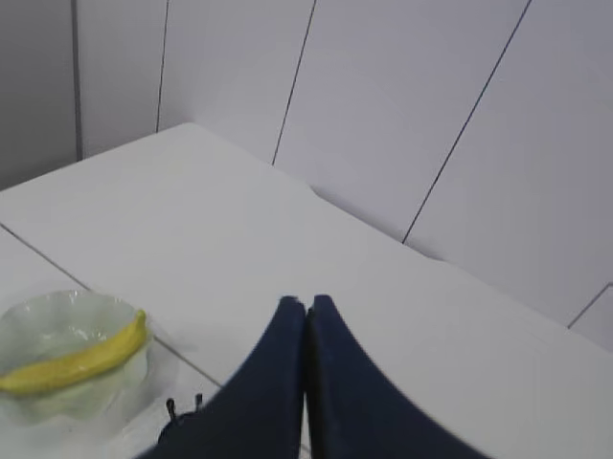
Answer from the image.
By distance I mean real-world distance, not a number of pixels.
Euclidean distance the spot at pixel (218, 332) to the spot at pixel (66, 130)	117.7cm
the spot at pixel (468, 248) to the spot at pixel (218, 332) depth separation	22.9cm
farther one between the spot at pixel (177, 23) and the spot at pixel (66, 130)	the spot at pixel (66, 130)
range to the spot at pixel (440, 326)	94.9cm
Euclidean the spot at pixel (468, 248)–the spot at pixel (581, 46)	45.1cm
